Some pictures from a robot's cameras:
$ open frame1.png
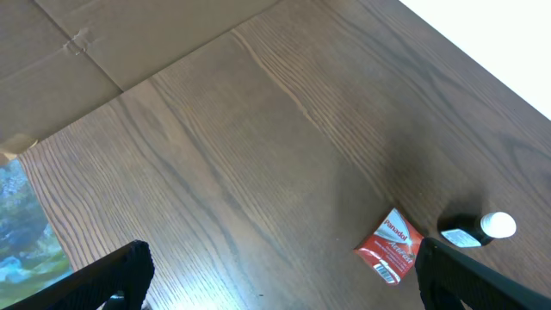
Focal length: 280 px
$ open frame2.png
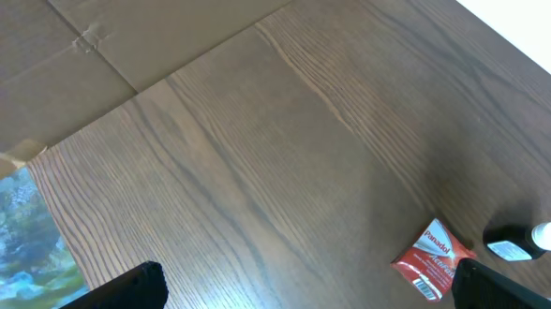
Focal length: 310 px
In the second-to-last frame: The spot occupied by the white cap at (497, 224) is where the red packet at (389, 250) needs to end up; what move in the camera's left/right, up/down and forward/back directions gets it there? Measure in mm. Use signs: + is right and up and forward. [110, 51, -59]
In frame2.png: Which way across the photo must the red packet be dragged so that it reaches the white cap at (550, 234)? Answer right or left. right
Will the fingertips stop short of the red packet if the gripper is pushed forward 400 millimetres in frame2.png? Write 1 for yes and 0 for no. 0
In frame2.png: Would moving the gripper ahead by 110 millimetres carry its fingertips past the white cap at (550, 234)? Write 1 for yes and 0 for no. 0
